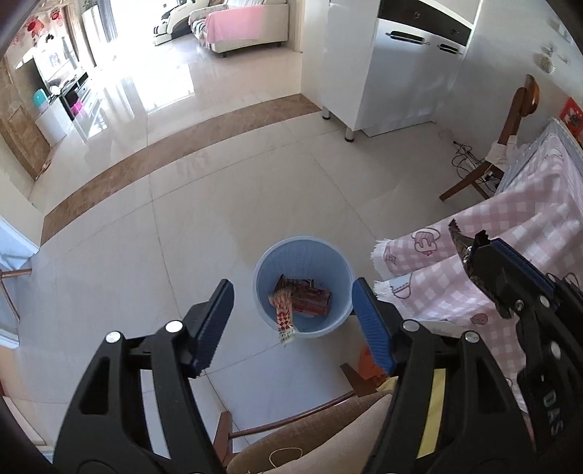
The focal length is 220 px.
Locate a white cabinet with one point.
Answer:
(400, 73)

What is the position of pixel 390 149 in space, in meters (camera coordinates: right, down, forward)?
(0.541, -0.420, 1.123)

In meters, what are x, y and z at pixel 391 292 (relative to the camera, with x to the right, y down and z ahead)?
(0.128, 0.088, 0.264)

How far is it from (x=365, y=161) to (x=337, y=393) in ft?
3.349

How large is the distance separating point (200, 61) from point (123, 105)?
979 millimetres

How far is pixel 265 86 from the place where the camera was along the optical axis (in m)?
1.446

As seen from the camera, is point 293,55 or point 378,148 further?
point 293,55

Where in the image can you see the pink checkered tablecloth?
[517, 218]

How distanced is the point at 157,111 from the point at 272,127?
0.975m

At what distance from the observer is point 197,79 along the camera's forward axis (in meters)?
1.580

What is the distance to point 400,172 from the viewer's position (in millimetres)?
1040

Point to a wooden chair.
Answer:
(510, 131)

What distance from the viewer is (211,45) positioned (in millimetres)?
1671

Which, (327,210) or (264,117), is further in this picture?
(264,117)

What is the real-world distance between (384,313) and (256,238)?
0.774 meters

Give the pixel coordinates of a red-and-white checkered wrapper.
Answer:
(284, 315)

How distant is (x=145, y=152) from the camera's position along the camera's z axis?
108.1cm

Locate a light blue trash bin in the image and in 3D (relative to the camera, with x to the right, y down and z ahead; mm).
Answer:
[336, 272], at (117, 126, 587)

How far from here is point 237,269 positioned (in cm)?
77.3

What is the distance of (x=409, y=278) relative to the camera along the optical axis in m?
0.250

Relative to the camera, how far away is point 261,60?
175.9cm

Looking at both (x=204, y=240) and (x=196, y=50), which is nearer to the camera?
(x=204, y=240)
